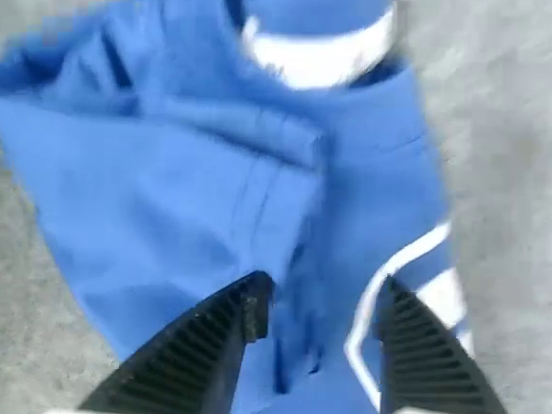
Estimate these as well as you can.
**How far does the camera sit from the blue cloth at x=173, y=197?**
5.2in

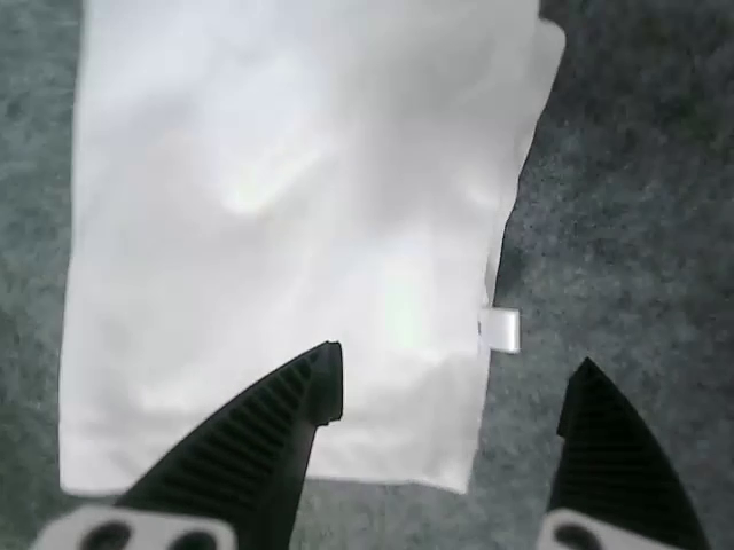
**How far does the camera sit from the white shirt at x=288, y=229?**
7.2in

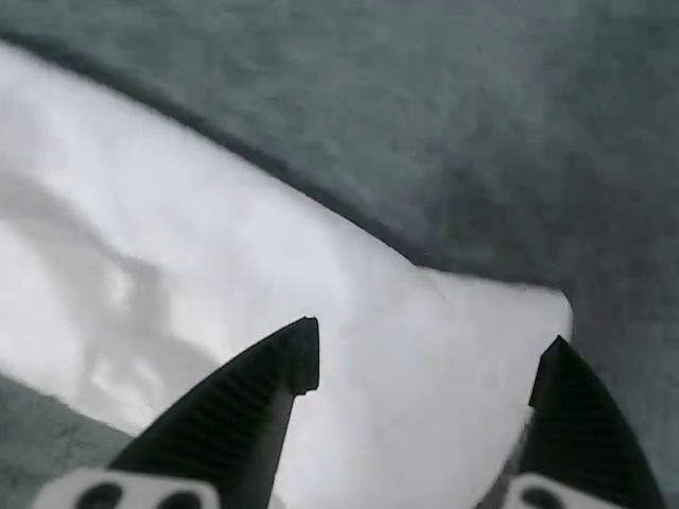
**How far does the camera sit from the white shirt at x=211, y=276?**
7.8in

